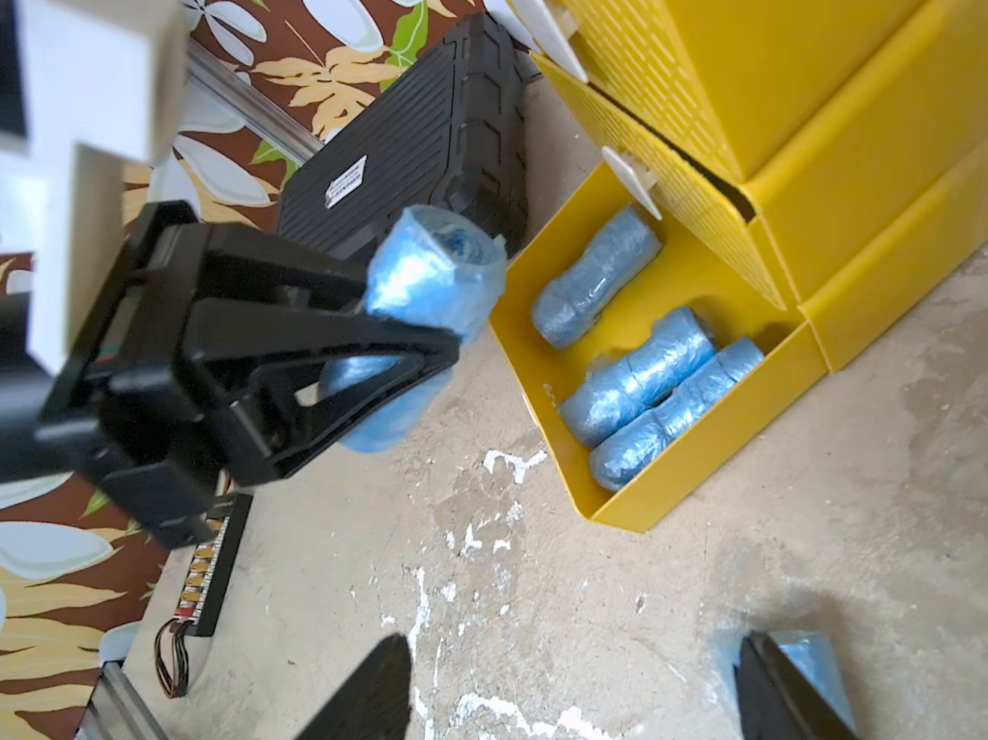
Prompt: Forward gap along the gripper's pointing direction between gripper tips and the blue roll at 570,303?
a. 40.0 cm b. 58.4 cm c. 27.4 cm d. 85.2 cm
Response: c

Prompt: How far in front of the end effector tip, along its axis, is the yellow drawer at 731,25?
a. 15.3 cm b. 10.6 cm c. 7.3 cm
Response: c

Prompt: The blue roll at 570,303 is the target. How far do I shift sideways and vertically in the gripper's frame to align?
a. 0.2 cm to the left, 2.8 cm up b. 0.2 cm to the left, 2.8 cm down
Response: b

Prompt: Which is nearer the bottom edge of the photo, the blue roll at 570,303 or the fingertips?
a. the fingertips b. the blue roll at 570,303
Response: a

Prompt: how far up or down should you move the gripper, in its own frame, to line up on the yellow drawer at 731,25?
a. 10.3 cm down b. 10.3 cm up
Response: b

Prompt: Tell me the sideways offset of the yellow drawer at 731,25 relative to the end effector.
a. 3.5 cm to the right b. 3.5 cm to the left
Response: a

